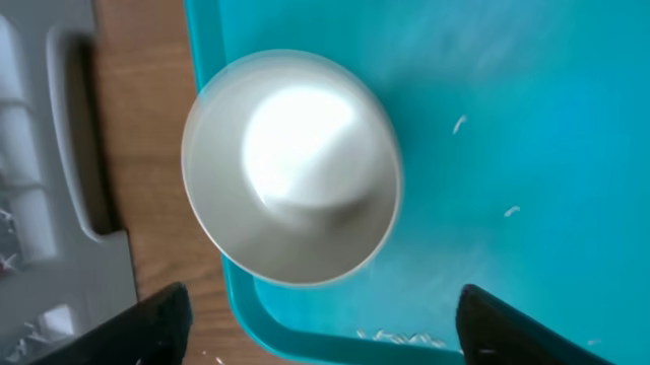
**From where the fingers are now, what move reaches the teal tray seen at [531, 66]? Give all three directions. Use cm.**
right 10.8, then up 5.5, then forward 10.7

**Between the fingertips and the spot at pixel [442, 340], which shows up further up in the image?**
the fingertips

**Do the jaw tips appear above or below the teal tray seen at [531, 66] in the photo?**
below

